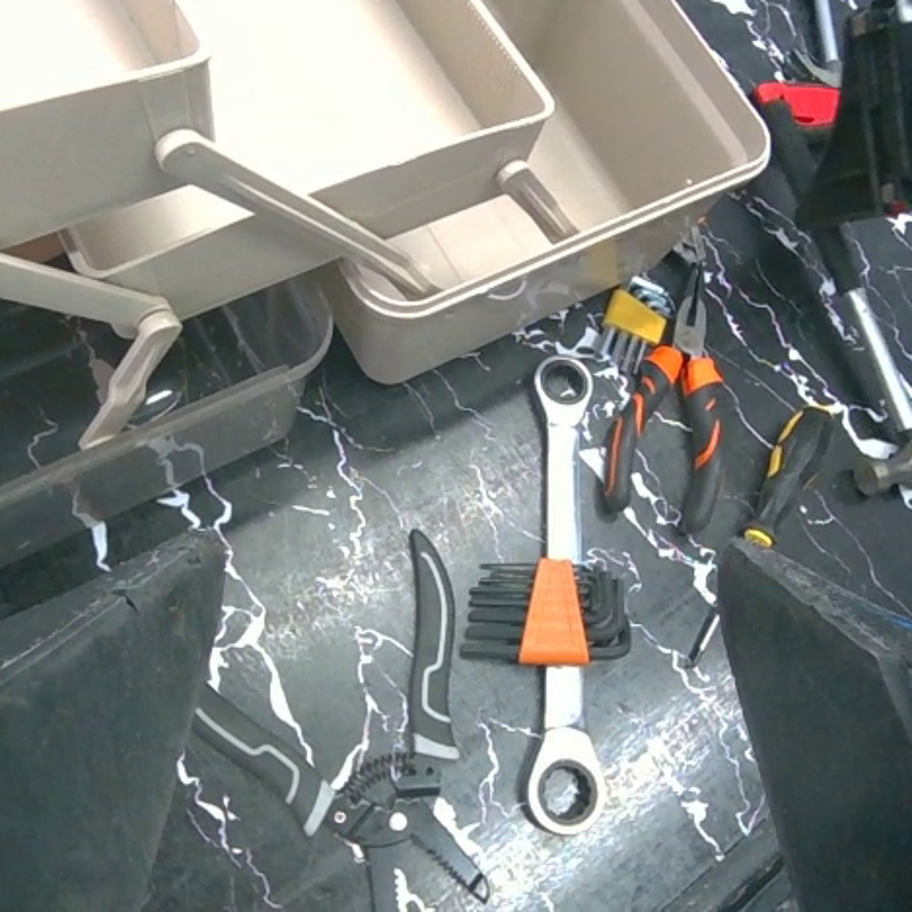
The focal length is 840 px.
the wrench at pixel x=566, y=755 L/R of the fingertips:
Right
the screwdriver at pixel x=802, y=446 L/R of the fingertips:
Right
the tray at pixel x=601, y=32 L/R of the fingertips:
Right
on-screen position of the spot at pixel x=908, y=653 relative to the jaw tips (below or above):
Below
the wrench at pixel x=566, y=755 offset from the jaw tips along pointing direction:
5.4 cm
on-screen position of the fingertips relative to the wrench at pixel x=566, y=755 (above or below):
Above
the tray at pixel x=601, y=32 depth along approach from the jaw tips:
37.9 cm
